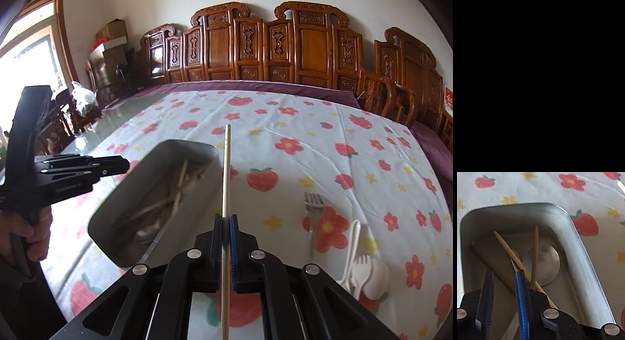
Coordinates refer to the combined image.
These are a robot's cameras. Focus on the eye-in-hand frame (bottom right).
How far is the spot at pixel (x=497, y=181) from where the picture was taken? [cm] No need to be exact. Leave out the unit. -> 32
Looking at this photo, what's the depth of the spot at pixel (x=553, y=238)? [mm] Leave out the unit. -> 261
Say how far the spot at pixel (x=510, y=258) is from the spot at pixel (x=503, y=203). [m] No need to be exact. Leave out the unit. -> 0.10
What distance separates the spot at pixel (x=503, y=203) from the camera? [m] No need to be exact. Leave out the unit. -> 0.29
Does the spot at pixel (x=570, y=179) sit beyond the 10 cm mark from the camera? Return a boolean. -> true
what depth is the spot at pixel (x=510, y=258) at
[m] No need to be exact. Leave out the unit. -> 0.23
